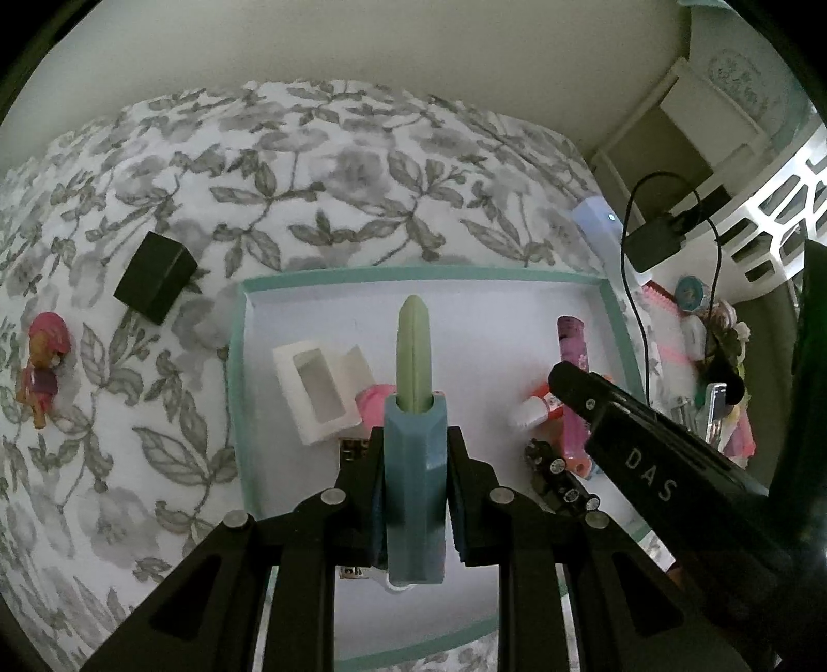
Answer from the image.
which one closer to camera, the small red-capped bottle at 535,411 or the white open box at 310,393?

white open box

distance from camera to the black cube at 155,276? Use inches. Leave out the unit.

6

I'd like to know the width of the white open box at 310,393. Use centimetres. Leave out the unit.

4

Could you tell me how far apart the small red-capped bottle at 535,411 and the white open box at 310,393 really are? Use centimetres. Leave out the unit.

13

